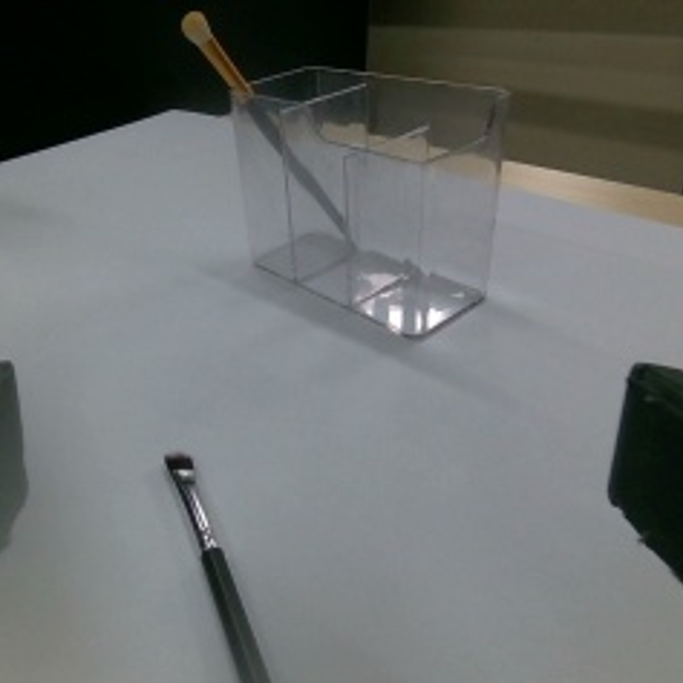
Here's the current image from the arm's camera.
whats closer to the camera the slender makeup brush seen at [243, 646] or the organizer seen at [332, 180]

That would be the slender makeup brush.

